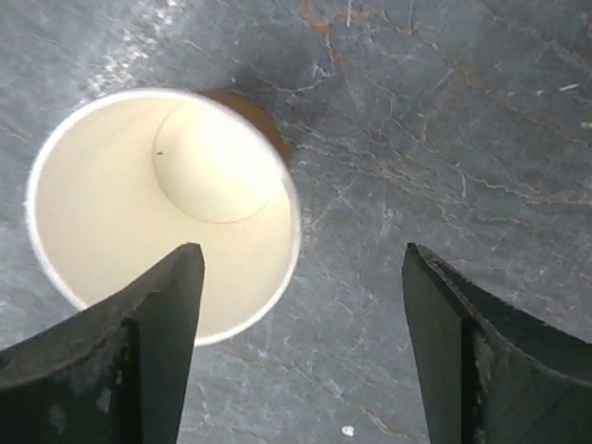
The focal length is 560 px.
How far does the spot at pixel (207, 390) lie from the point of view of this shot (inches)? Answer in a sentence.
The picture puts the spot at pixel (207, 390) at a depth of 12.2 inches.
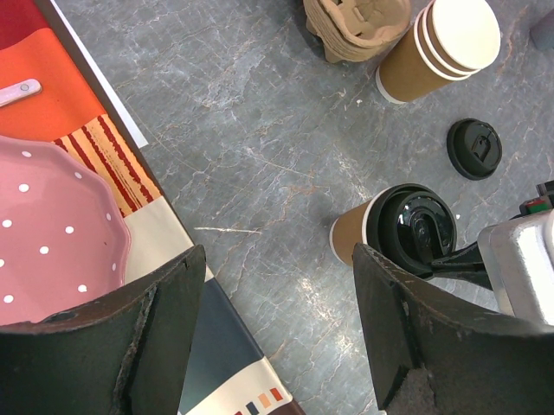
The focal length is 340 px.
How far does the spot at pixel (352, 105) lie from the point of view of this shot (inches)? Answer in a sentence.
The picture puts the spot at pixel (352, 105) at a depth of 16.6 inches.
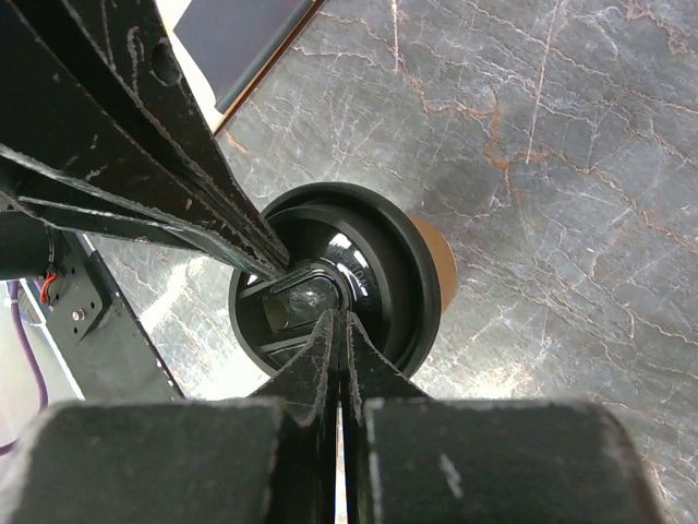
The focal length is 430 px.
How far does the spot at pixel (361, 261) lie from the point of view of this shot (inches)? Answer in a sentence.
The picture puts the spot at pixel (361, 261) at a depth of 5.8 inches.
